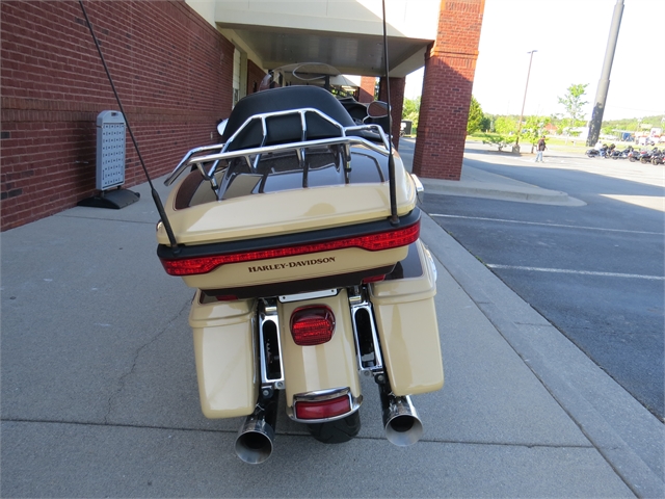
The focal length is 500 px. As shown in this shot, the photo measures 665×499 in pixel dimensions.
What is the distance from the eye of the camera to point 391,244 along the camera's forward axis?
6.57 feet

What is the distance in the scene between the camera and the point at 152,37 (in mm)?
8656

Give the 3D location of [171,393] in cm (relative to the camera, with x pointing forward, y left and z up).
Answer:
(292, 94, -84)

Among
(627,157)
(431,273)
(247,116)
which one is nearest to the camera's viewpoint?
(431,273)

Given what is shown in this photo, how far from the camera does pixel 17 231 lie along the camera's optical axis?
5281 millimetres

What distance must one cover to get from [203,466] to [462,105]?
11.8m

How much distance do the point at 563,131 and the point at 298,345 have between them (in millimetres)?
86565

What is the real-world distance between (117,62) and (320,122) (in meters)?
5.99

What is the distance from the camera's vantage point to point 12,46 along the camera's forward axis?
4.97 m

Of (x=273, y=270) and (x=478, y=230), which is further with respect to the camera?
(x=478, y=230)

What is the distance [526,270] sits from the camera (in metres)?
6.05

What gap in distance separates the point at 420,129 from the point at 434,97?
104 centimetres

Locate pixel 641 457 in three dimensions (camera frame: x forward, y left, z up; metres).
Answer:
(2.67, -1.65, -1.11)

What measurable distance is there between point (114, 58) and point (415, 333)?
697 cm

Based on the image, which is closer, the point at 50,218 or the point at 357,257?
the point at 357,257

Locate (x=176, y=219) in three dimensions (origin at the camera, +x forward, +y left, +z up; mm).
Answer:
(2041, 638, 121)

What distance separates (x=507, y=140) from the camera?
39125 millimetres

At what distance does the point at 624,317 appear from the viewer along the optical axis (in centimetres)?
480

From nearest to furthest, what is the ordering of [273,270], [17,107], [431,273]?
[273,270] < [431,273] < [17,107]

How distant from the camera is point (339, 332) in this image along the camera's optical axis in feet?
7.33

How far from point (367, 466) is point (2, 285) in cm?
326

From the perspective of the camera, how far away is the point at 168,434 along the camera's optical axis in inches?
102

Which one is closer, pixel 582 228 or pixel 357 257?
pixel 357 257
